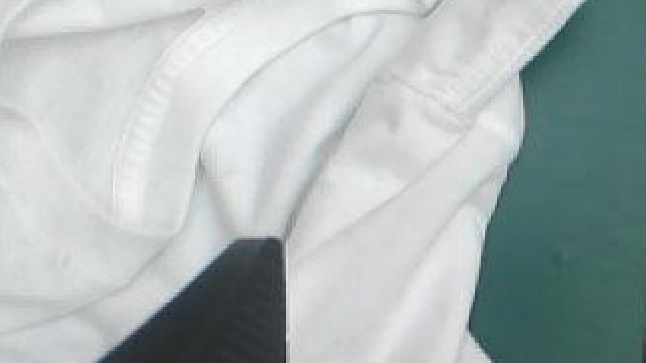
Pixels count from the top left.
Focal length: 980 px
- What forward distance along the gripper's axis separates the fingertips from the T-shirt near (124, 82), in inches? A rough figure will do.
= 8
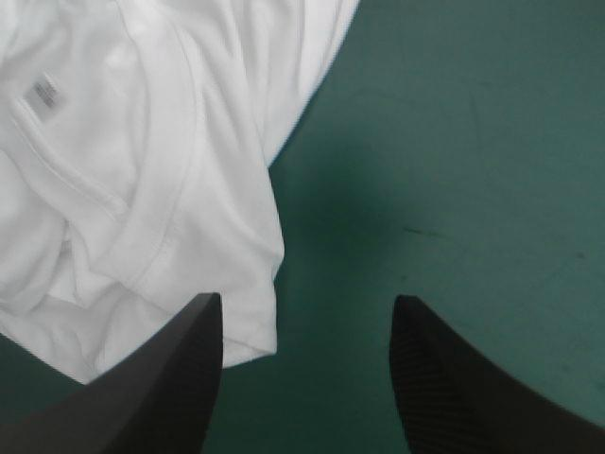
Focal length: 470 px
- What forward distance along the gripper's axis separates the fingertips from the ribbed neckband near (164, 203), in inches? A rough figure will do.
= 4
